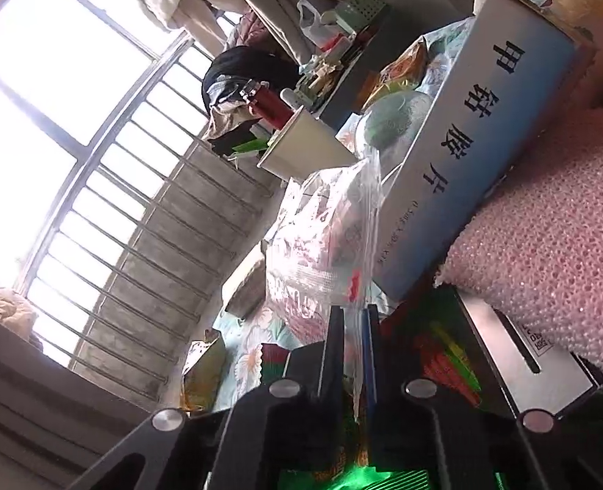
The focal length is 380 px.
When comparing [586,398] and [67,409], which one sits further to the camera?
[67,409]

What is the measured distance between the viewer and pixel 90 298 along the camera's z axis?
1.95 meters

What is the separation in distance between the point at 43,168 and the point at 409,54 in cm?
229.2

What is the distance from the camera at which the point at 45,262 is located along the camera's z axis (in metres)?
1.81

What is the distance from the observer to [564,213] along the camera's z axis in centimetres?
7.4

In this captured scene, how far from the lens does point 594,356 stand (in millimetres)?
58

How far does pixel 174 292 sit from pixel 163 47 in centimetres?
156.2

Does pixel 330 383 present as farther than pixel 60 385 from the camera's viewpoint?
No

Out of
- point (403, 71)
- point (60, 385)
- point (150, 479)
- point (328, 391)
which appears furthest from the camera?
point (60, 385)

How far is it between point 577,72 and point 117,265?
226.6 centimetres

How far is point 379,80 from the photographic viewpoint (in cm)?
42.6

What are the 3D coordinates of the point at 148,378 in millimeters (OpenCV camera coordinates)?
(-988, 836, 2128)

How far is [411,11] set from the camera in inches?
45.89

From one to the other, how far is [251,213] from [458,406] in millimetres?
2317

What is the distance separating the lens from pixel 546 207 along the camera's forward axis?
3.22 inches

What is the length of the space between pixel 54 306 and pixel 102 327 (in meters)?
0.33

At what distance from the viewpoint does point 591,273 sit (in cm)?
6.0

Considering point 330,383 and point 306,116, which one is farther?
point 306,116

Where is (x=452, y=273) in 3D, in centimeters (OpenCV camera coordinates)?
(4.8, 1.0, 11.3)

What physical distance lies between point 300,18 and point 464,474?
1.39 meters

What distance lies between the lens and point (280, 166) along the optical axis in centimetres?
32.0

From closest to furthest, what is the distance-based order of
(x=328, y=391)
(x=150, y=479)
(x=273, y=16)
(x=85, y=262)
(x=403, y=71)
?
(x=150, y=479)
(x=328, y=391)
(x=403, y=71)
(x=273, y=16)
(x=85, y=262)

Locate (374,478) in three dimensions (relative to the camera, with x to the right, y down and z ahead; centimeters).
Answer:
(2.4, 8.6, 11.7)
